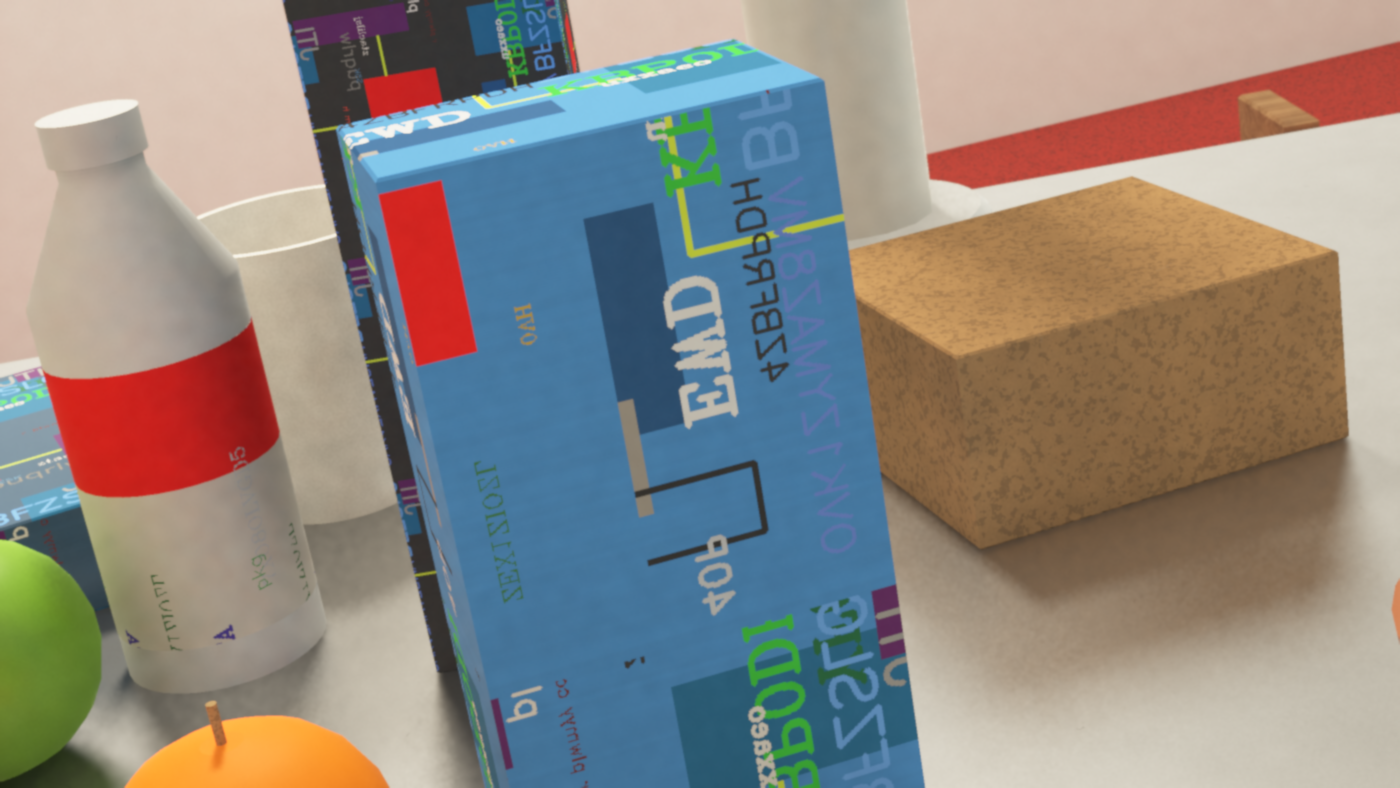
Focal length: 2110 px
Query: Is the box at <1094, 354> in front of the spot at pixel <228, 196>, as seen from the camera? Return a boolean.
Result: True
Query: Which of the bottle at <166, 418> and the spot at pixel <522, 764> is at the front, depth-wise? Use a full sentence.
Result: Between the bottle at <166, 418> and the spot at pixel <522, 764>, the one closer to the camera is the spot at pixel <522, 764>.
Query: The spot at pixel <969, 146> is how far from the camera (m)? Use a full sentence.
Result: The range from the camera to the spot at pixel <969, 146> is 4.387 metres.
Query: What's the depth of the spot at pixel <56, 415> in this frame (m)? Use a full sentence.
Result: The spot at pixel <56, 415> lies at roughly 0.638 metres from the camera.
Query: how far between the box at <1094, 354> and the bottle at <166, 418>
Report lengths in m. Use a full sentence.
Result: In the real scene, the box at <1094, 354> and the bottle at <166, 418> are separated by 0.280 metres, point to point.
Query: Judge whether the spot at pixel <337, 603> lies more than 0.35 metres away from the camera. Return a boolean.
Result: True
Query: Is the spot at pixel <939, 466> at less than 0.4 metres from the camera? Return a boolean.
Result: False
